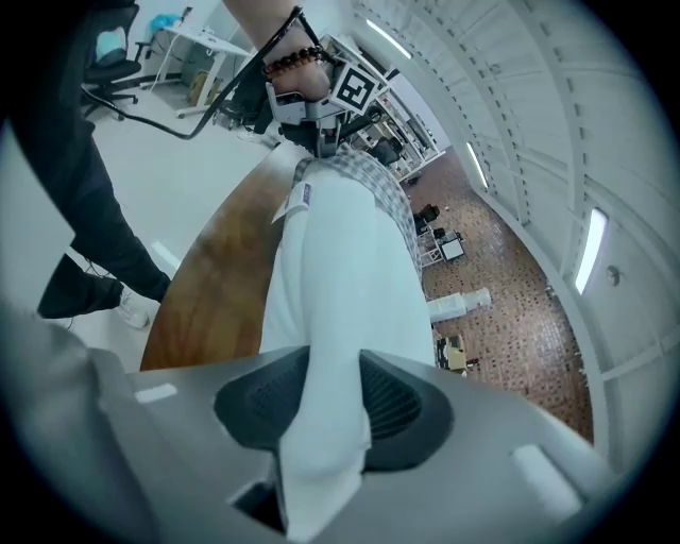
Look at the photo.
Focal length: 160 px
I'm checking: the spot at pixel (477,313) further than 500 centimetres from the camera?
no
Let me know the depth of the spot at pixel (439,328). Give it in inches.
105.9 inches
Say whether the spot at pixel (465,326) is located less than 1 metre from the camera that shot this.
no
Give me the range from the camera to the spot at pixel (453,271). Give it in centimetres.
318.2 centimetres
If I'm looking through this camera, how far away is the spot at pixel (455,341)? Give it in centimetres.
206.8 centimetres
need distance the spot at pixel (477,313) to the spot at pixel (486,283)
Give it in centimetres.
66.9 centimetres
